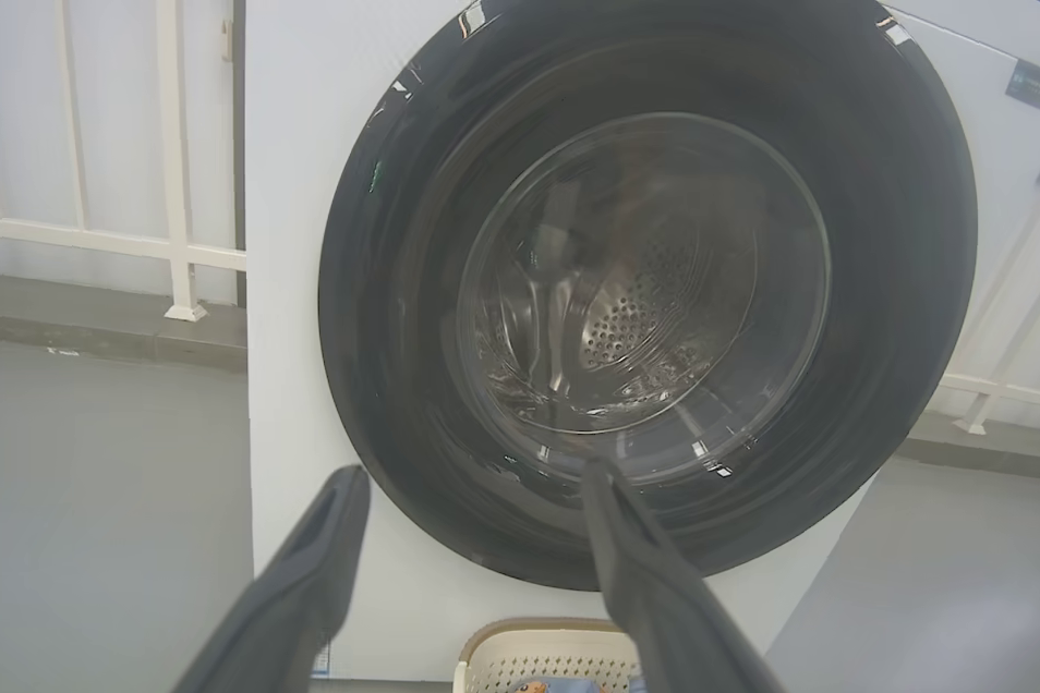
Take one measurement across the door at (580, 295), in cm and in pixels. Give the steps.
True size ≈ 45.4 cm
Endpoints: (318, 295), (969, 295)
Apparent size = 969 − 318 = 651 px
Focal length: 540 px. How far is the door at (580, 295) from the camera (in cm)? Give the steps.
Distance = focal length × true size ÷ apparent size = 540 × 45.4 ÷ 651 = 37.7 cm
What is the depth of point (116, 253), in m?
1.11
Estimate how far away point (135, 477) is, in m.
0.81
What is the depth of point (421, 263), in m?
0.36
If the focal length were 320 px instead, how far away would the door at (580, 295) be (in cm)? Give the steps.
Distance = focal length × true size ÷ apparent size = 320 × 45.4 ÷ 651 = 22.3 cm
